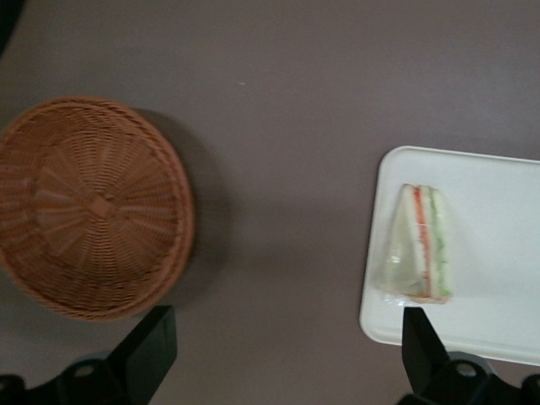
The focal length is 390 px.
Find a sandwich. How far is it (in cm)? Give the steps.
Position in the image: (420, 255)
Edges: (388, 243), (446, 243)
Size in the image = 446 - 388 = 58 px
True size ~ 7.3 cm
Distance = focal length * true size / size in the image = 390 * 7.3 / 58 = 49.1 cm
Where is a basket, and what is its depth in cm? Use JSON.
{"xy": [90, 206], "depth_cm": 53.0}
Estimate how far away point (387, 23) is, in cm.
47.8
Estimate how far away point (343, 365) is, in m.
0.54
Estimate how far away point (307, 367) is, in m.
0.54
